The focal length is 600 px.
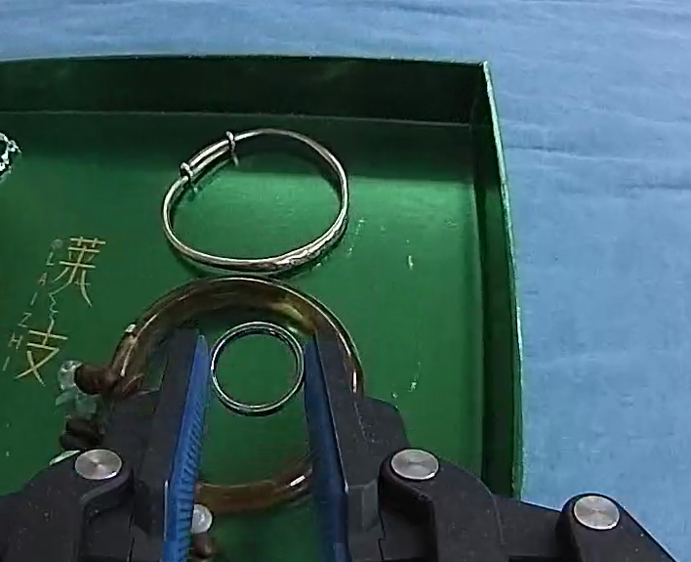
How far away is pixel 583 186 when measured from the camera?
23.1 cm

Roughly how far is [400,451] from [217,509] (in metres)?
0.092

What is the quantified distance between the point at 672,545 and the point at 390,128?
191 millimetres

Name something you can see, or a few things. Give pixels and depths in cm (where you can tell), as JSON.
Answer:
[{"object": "amber bangle", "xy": [316, 317]}, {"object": "green tray", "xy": [473, 290], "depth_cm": 20.2}, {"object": "small silver ring", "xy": [254, 368]}]

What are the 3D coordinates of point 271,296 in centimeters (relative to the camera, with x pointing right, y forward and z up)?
(-2.3, 19.2, -0.5)

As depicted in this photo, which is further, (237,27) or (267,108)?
(237,27)

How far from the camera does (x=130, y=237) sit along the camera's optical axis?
0.710 ft

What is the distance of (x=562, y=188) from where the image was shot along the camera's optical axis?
231 millimetres

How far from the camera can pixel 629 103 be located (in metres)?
0.262

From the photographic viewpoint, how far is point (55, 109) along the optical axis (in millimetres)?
256

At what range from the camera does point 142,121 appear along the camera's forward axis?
0.822ft

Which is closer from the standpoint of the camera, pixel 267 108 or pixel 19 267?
pixel 19 267

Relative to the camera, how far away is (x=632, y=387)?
181 mm

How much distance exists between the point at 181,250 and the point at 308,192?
5.4 cm

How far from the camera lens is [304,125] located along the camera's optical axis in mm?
246

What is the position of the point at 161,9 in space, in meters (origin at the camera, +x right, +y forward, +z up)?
(-0.108, 0.323, 0.162)

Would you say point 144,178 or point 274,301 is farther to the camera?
point 144,178

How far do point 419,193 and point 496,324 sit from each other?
0.231 feet
